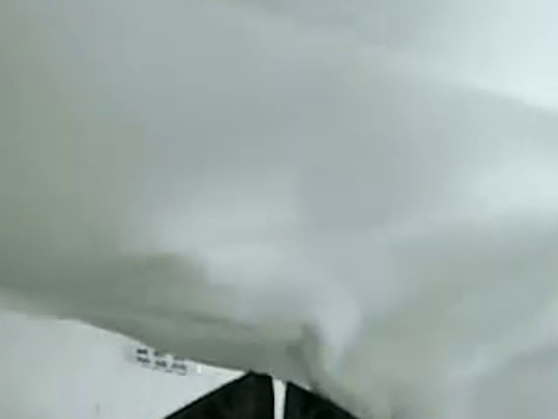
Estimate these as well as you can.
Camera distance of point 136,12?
130 millimetres
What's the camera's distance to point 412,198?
138 millimetres
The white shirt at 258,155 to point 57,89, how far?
34 millimetres
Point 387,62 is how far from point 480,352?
57 millimetres
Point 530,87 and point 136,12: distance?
59 millimetres
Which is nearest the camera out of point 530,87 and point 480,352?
point 530,87
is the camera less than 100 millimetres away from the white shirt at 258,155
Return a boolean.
false
